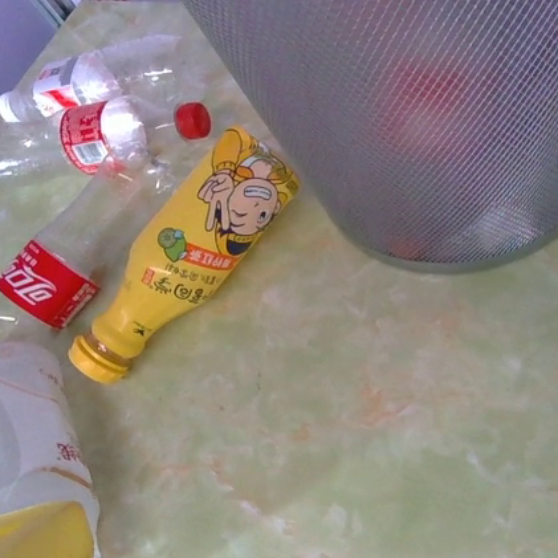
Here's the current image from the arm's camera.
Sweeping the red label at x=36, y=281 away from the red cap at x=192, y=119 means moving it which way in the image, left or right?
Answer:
Left
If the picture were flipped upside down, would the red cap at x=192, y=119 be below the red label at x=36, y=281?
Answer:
Yes
